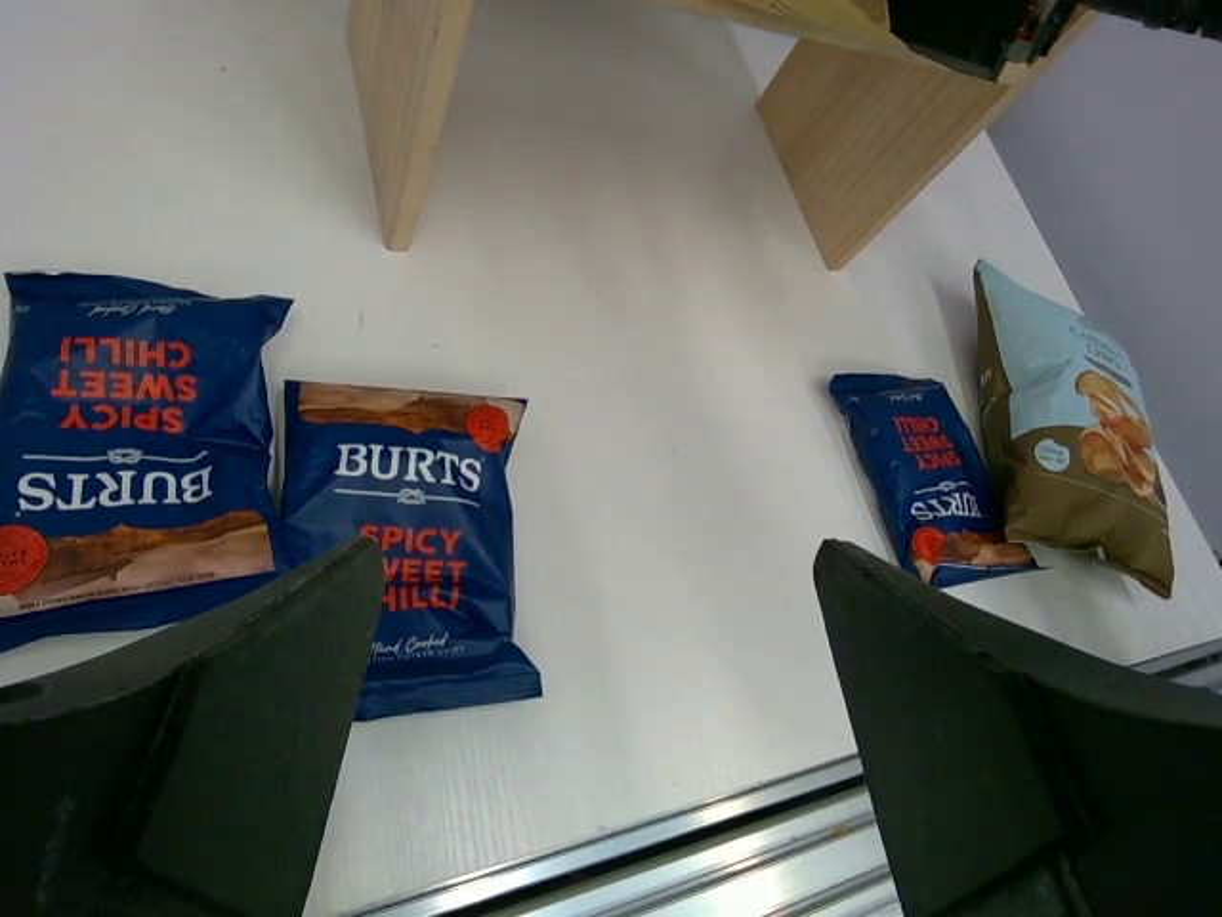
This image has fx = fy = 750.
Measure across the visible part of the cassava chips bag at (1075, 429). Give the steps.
Physical span: about 14.2 cm
Opposite edges: (986, 447), (1147, 415)
Span in the image = sqrt((1147 - 986)^2 + (447 - 415)^2) = 164 px
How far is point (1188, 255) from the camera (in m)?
0.785
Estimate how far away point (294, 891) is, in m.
0.109
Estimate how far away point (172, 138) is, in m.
0.460
